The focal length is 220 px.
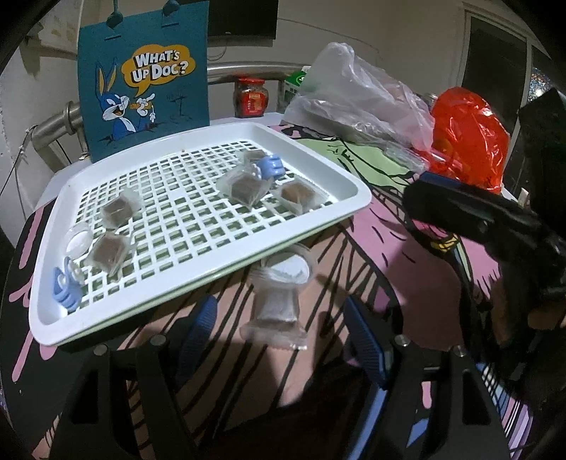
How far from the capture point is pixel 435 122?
0.30m

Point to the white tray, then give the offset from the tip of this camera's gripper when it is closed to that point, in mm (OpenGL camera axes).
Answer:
[198, 283], offset (-46, 10, 16)

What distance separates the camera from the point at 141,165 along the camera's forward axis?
251 millimetres

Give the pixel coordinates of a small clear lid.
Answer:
[290,267]

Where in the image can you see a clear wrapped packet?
(274, 313)

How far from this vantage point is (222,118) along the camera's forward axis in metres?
0.47

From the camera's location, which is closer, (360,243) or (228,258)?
(228,258)

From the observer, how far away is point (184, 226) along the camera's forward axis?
0.17m

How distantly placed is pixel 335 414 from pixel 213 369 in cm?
7.8

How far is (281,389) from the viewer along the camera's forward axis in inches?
4.13

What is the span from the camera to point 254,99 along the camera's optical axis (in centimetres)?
44.0

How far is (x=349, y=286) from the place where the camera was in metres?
0.16

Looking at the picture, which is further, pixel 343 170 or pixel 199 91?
pixel 199 91

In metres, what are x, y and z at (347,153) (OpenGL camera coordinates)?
(0.114, 0.145, -0.337)

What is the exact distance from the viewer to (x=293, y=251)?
0.558ft

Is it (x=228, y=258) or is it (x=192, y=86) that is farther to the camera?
(x=192, y=86)

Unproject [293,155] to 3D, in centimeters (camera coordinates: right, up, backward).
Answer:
(1.7, 10.6, -26.0)

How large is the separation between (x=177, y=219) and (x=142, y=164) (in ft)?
0.51

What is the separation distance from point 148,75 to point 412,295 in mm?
511

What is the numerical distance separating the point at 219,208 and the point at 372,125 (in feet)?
1.13
